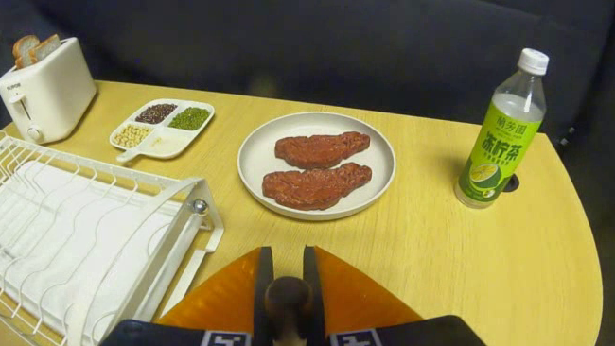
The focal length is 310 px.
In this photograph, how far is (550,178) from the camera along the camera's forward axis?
1.155 feet

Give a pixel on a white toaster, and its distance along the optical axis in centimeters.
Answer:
(49, 95), 37.8 centimeters

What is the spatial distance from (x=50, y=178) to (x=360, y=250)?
18.10 inches

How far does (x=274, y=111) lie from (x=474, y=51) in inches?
15.05

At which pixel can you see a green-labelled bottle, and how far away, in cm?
(500, 137), 25.9 cm

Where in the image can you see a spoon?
(289,299)

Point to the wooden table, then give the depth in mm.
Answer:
(511, 264), 269 mm

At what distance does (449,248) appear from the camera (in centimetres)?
29.4

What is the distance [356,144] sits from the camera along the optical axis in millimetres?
391

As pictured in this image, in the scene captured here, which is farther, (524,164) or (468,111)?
(468,111)

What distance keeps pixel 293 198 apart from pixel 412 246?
138 millimetres

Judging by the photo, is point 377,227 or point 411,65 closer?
point 377,227

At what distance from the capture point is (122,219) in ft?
1.048

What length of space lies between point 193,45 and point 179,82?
4.33 inches

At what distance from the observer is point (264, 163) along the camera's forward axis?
0.387m

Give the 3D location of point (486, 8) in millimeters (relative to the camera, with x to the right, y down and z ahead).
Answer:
(321, -310, 396)

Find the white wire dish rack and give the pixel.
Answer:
[57, 236]

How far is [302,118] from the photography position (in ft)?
1.391

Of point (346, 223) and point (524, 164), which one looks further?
point (524, 164)

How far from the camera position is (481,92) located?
517 mm

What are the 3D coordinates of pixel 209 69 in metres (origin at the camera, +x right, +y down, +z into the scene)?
(-0.198, -0.235, 0.567)

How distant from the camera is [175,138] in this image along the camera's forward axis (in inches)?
16.53

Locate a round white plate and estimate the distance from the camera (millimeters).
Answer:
(255, 161), 386 millimeters
